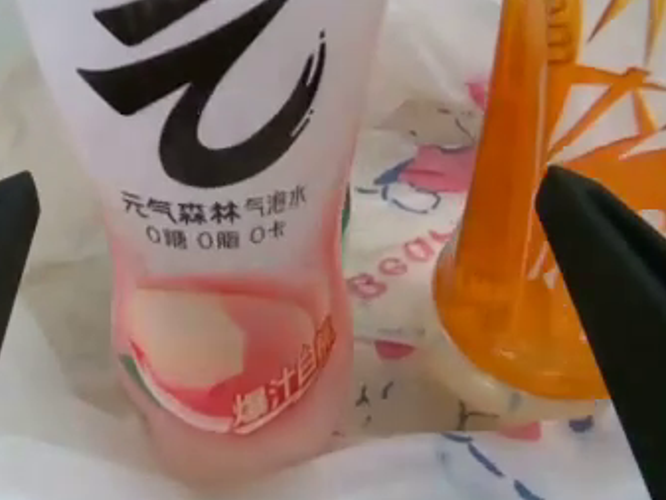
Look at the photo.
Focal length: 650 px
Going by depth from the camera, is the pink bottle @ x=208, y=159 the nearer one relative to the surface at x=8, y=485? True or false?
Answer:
True
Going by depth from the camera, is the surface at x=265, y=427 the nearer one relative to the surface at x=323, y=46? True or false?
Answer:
False
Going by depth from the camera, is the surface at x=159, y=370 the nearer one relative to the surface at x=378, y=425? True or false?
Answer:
True
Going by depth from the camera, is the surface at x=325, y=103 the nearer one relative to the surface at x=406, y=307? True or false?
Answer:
True
